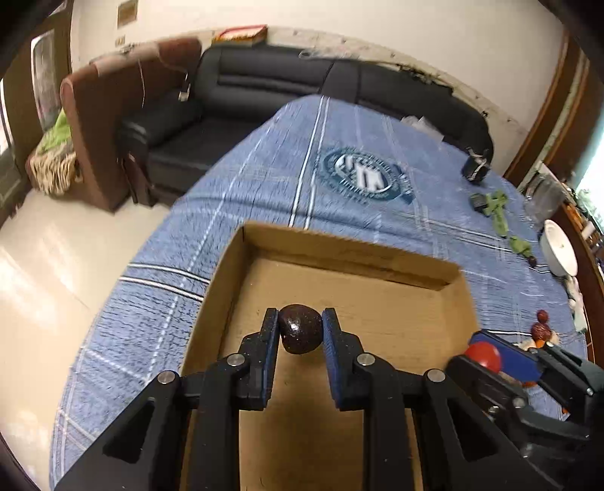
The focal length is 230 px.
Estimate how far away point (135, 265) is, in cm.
16.4
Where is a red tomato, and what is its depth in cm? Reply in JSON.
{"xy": [481, 352], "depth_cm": 10.5}
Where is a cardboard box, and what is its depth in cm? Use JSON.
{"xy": [407, 306], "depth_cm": 18.7}
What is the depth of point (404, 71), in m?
0.883
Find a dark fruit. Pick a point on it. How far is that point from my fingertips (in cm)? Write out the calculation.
Where the fingertips would meet: at (300, 314), depth ≈ 13.1 cm
Dark fruit: at (301, 323), depth ≈ 10.9 cm
Forward = object depth - fingertip depth = 10.9 - 13.1 = -2.2 cm
Right of the fingertips ≈ 0.0 cm
Down from the fingertips ≈ -0.1 cm
Straight-line distance = √(forward² + right² + down²) = √((-2.2)² + 0.0² + (-0.1)²) = 2.2 cm
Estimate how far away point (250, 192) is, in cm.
22.8
